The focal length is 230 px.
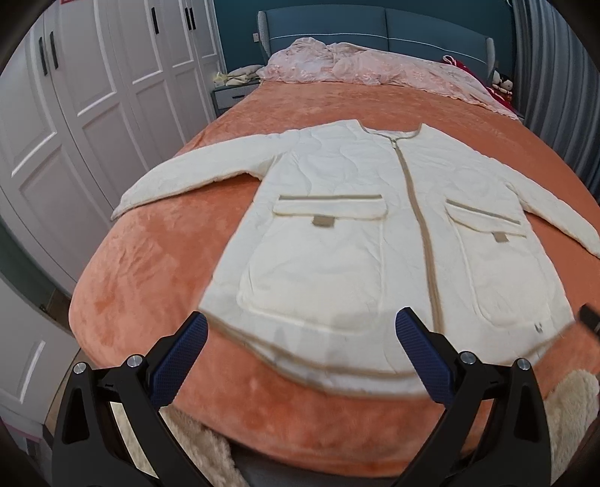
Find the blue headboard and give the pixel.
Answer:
(375,26)

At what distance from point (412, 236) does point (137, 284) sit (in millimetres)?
385

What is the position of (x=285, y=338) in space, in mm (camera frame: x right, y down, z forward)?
(-14, 89, 202)

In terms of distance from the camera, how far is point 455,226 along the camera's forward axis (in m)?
0.273

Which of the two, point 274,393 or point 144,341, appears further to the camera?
point 144,341

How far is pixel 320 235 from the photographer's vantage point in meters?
0.280

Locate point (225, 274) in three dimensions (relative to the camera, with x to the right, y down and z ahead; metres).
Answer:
(-0.088, 0.036, 0.260)

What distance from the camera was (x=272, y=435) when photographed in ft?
0.529

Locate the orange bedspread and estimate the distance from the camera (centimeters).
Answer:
(149, 262), 29.8 centimeters

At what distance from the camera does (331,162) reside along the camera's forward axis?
15.84 inches

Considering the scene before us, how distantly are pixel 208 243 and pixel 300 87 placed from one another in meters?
1.082

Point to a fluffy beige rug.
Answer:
(202,450)

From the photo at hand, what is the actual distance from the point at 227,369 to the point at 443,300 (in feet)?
0.778

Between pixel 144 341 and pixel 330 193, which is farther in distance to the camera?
pixel 330 193

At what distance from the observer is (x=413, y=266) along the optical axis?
24.0cm

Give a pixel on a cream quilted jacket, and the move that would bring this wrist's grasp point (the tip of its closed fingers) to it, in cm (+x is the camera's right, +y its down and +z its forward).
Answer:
(337, 224), offset (4.7, -5.9, 16.0)

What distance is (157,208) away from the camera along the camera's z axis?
39.0 cm

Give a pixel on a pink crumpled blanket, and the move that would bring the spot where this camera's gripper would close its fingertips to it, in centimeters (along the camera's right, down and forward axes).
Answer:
(356,67), offset (32.7, -105.6, 89.3)

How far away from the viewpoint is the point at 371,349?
7.27 inches

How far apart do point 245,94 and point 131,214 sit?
1.543 meters

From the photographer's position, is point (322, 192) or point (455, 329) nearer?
point (455, 329)

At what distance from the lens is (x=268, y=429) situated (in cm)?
16.5
